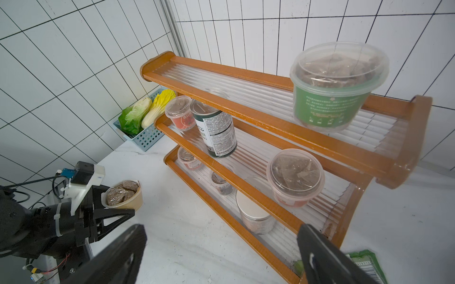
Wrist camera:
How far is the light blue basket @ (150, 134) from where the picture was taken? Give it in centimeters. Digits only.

66.1

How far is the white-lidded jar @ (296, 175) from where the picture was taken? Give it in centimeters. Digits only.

23.5

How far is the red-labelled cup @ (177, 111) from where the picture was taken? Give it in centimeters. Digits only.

40.4

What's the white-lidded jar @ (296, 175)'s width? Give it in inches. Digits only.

3.2

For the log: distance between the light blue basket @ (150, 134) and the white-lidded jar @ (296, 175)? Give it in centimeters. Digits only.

59.3

